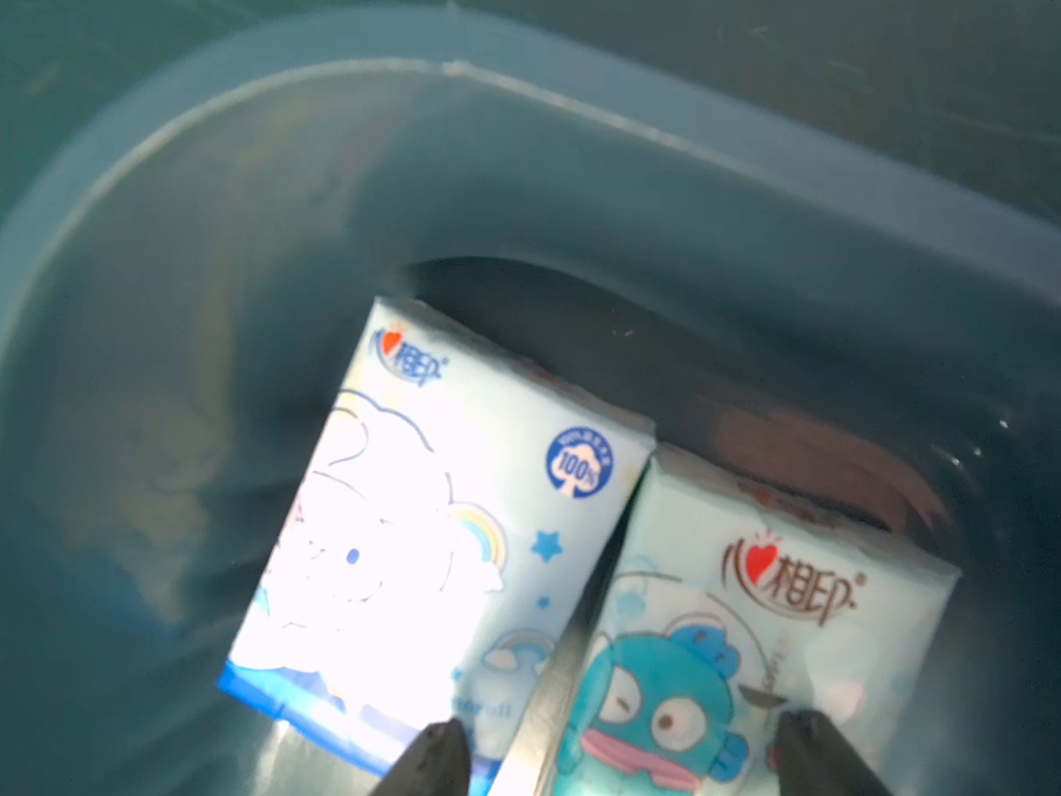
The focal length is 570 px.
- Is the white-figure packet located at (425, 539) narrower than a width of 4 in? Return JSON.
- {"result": true}
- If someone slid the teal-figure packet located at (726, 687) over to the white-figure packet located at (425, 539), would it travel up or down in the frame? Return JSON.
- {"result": "up"}
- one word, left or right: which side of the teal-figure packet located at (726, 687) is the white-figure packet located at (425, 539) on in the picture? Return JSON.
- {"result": "left"}
